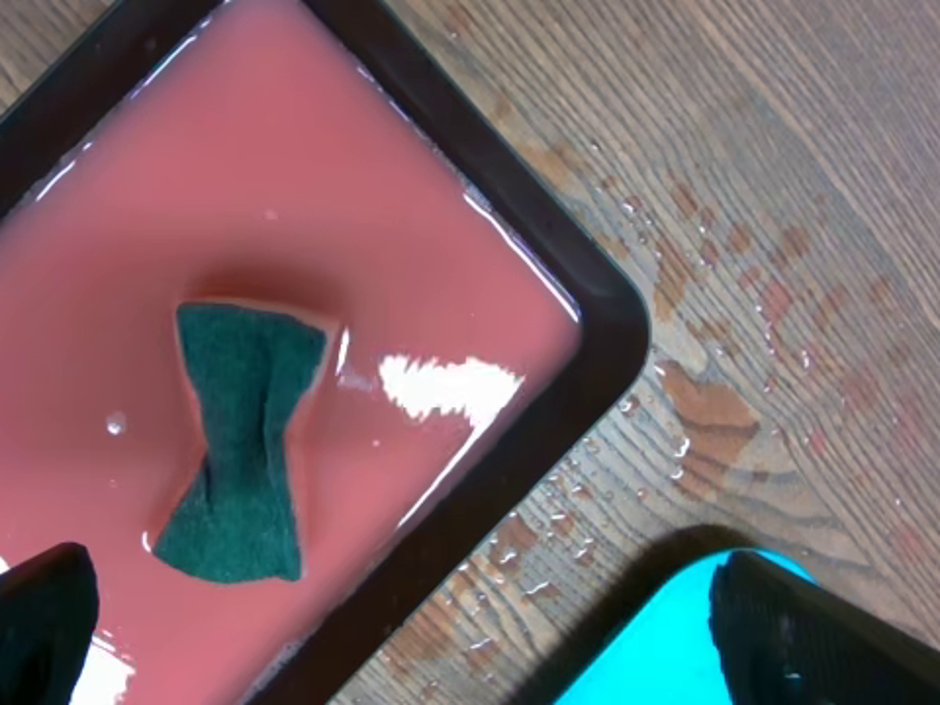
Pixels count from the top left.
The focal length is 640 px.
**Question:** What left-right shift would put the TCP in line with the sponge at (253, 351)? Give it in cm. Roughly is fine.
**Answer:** 5 centimetres to the left, roughly.

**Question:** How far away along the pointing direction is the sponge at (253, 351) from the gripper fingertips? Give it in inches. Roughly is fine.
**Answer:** I'd say 4 inches.

